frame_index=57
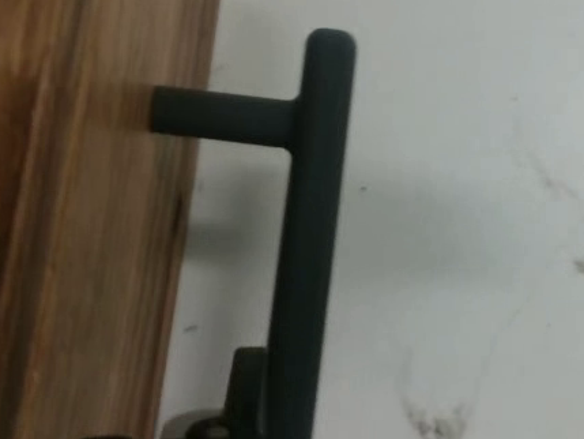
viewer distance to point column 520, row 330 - 279 mm
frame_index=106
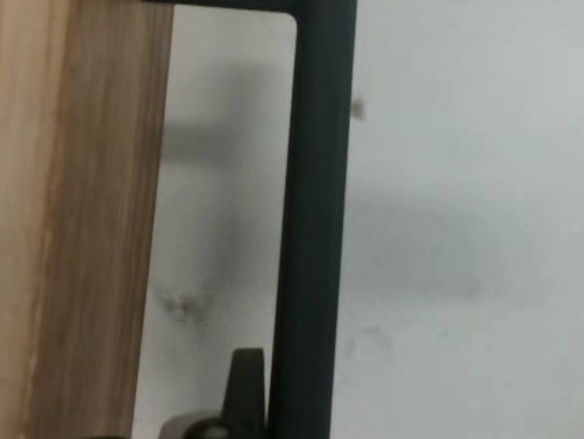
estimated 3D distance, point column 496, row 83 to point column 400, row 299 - 81 mm
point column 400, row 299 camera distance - 268 mm
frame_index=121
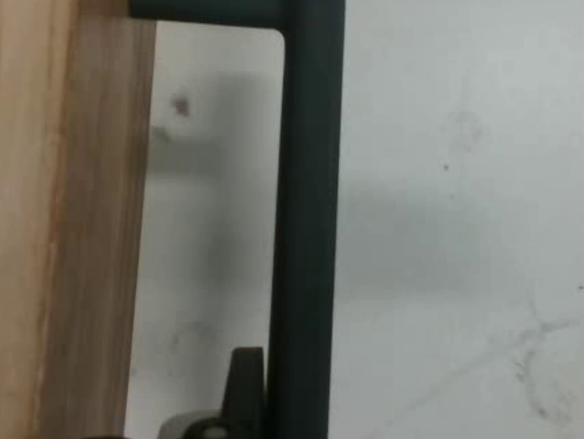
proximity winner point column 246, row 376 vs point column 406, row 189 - point column 246, row 376
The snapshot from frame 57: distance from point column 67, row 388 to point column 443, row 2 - 199 mm
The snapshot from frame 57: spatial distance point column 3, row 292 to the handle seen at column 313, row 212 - 87 mm
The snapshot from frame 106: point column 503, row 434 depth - 261 mm
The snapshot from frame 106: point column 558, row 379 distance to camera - 264 mm
